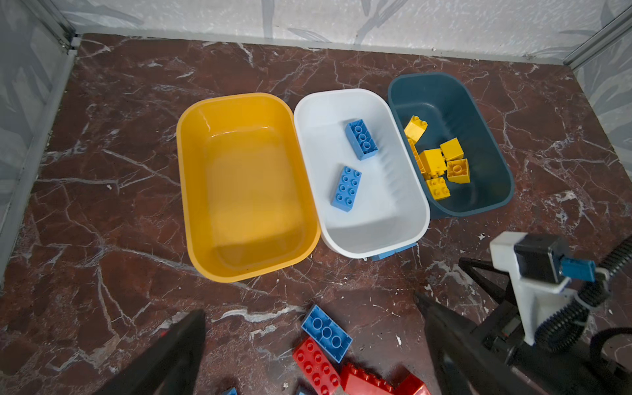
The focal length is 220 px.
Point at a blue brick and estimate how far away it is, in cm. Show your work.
Position in the image: (345, 194)
Opposite edges: (340, 209), (353, 169)
Size in pixels = √((353 - 340)² + (209 - 169)²) = 42 px
True size ≈ 6.7 cm
Depth = focal length × true size / size in pixels = 220 × 6.7 / 42 = 35.1 cm
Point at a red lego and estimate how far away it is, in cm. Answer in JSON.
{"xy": [314, 365], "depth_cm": 28.1}
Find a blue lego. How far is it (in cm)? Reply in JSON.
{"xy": [321, 328], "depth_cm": 29.8}
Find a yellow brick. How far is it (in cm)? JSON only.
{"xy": [451, 147], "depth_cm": 40.7}
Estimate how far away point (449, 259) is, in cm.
36.8
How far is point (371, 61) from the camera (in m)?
0.484
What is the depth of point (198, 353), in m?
0.090
